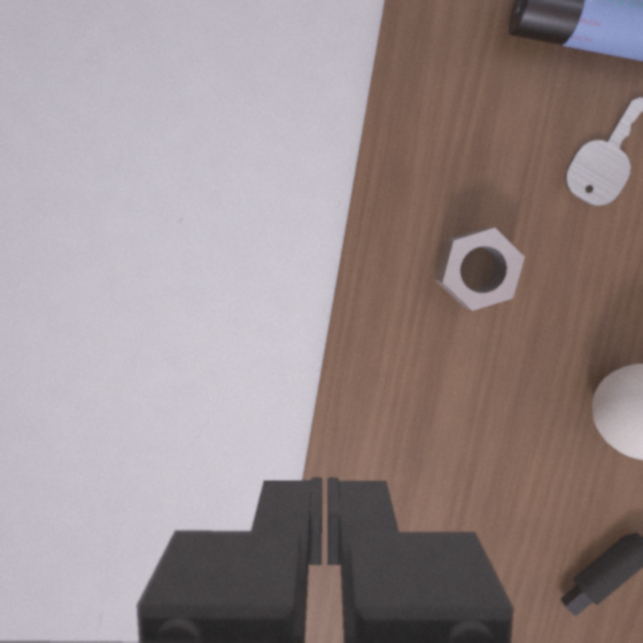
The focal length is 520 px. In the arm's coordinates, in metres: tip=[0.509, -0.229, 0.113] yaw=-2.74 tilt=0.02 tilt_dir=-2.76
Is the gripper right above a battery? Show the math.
Battery: pixel (582, 24)
Where the gripper would land: (319, 355)
Offset right in the picture ≈ 0.105 m
Offset up in the picture ≈ 0.141 m
Picture right, in the arm's axes = (cos(yaw), sin(yaw)) = (cos(-2.74), sin(-2.74)) = (-0.920, -0.391)
Picture up, in the arm's axes = (-sin(yaw), cos(yaw)) = (0.391, -0.920)
Move = offset right × picture right + offset up × picture up = 0.105 × (-0.920, -0.391) + 0.141 × (0.391, -0.920) = (-0.041, -0.171) m
Target = tip + move = (0.509, -0.229) + (-0.041, -0.171) = (0.468, -0.400) m
Length of the move = √((-0.041)² + (-0.171)²) = 0.176 m
Lined up (within 0.02 m)? 0.176 ≥ 0.02, so no
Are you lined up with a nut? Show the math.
Nut: pixel (500, 276)
Where the gripper would land: (319, 355)
Offset right in the picture ≈ 0.081 m
Offset up in the picture ≈ 0.040 m
Picture right, in the arm's axes = (cos(yaw), sin(yaw)) = (cos(-2.74), sin(-2.74)) = (-0.920, -0.391)
Picture up, in the arm's axes = (-sin(yaw), cos(yaw)) = (0.391, -0.920)
Move = offset right × picture right + offset up × picture up = 0.081 × (-0.920, -0.391) + 0.040 × (0.391, -0.920) = (-0.059, -0.068) m
Target = tip + move = (0.509, -0.229) + (-0.059, -0.068) = (0.450, -0.297) m
Length of the move = √((-0.059)² + (-0.068)²) = 0.090 m
Lined up (within 0.02 m)? 0.090 ≥ 0.02, so no
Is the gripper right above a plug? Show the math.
Plug: pixel (605, 574)
Where the gripper would land: (319, 355)
Offset right in the picture ≈ 0.142 m
Offset up in the picture ≈ -0.108 m
Picture right, in the arm's axes = (cos(yaw), sin(yaw)) = (cos(-2.74), sin(-2.74)) = (-0.920, -0.391)
Picture up, in the arm's axes = (-sin(yaw), cos(yaw)) = (0.391, -0.920)
Move = offset right × picture right + offset up × picture up = 0.142 × (-0.920, -0.391) + (-0.108) × (0.391, -0.920) = (-0.173, 0.044) m
Target = tip + move = (0.509, -0.229) + (-0.173, 0.044) = (0.336, -0.185) m
Length of the move = √((-0.173)² + 0.044²) = 0.179 m
Lined up (within 0.02 m)? 0.179 ≥ 0.02, so no
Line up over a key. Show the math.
Key: pixel (602, 163)
Where the gripper would land: (319, 355)
Offset right in the picture ≈ 0.127 m
Offset up in the picture ≈ 0.089 m
Picture right, in the arm's axes = (cos(yaw), sin(yaw)) = (cos(-2.74), sin(-2.74)) = (-0.920, -0.391)
Picture up, in the arm's axes = (-sin(yaw), cos(yaw)) = (0.391, -0.920)
Move = offset right × picture right + offset up × picture up = 0.127 × (-0.920, -0.391) + 0.089 × (0.391, -0.920) = (-0.082, -0.132) m
Target = tip + move = (0.509, -0.229) + (-0.082, -0.132) = (0.427, -0.361) m
Length of the move = √((-0.082)² + (-0.132)²) = 0.155 m
Lined up before the move (within 0.02 m)? 0.155 ≥ 0.02, so no
